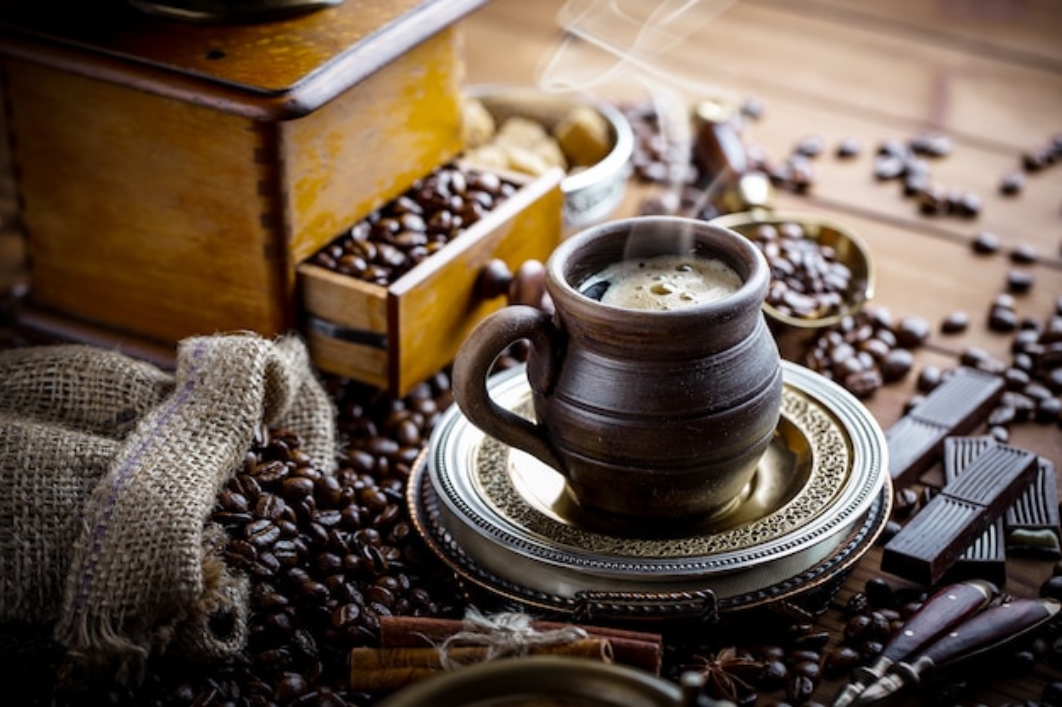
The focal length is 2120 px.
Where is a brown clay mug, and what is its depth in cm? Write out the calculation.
Position in the image: (637, 378)
Opposite edges: (460, 351), (779, 399)
Apparent size = √((779 − 460)² + (399 − 351)²) = 323 px
True size ≈ 10.5 cm
Depth = focal length × true size ÷ apparent size = 2120 × 10.5 ÷ 323 = 68.9 cm
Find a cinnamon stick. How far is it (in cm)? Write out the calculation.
Position in the image: (441, 629)
Opposite edges: (380, 626), (662, 646)
Apparent size = √((662 − 380)² + (646 − 626)²) = 283 px
True size ≈ 9.1 cm
Depth = focal length × true size ÷ apparent size = 2120 × 9.1 ÷ 283 = 68.2 cm
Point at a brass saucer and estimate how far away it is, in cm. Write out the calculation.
Position in the image: (716, 555)
Opposite edges: (418, 524), (889, 497)
Apparent size = √((889 − 418)² + (524 − 497)²) = 472 px
True size ≈ 15.8 cm
Depth = focal length × true size ÷ apparent size = 2120 × 15.8 ÷ 472 = 71.0 cm
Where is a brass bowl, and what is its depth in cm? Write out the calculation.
Position in the image: (827, 238)
Opposite edges: (765, 209), (847, 316)
Apparent size = √((847 − 765)² + (316 − 209)²) = 135 px
True size ≈ 5.7 cm
Depth = focal length × true size ÷ apparent size = 2120 × 5.7 ÷ 135 = 89.5 cm
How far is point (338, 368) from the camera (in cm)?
83.6
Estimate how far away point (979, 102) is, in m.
1.108
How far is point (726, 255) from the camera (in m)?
0.714
